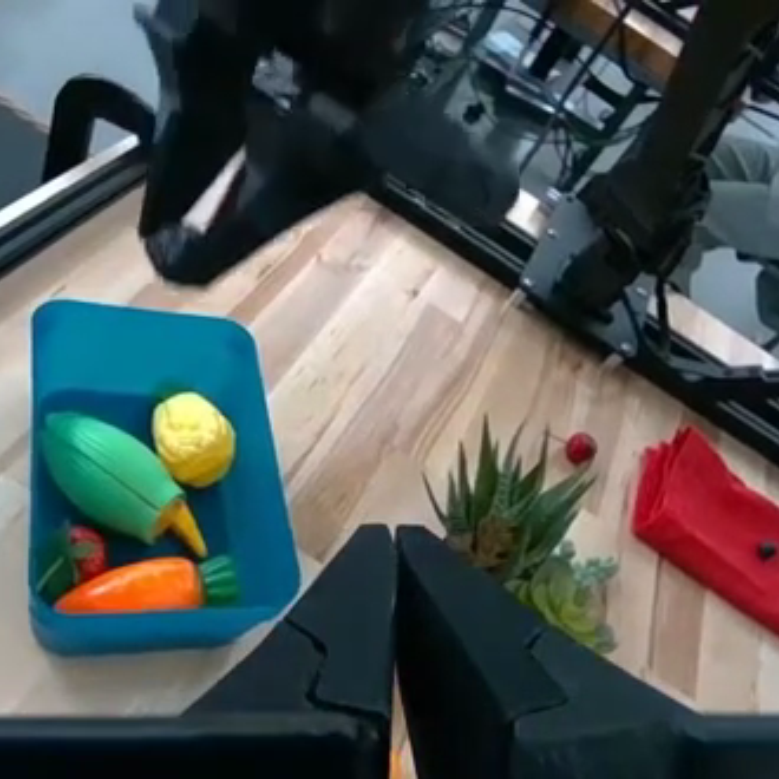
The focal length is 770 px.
Query: How far is the carrot at (154,586) located from the yellow lemon at (192,428)?
Options: 0.234 meters | 0.061 meters | 0.149 meters | 0.095 meters
Result: 0.095 meters
Query: Can the hand, opened 0.06 meters, get around the yellow lemon at (192,428)?
Options: No | Yes
Result: Yes
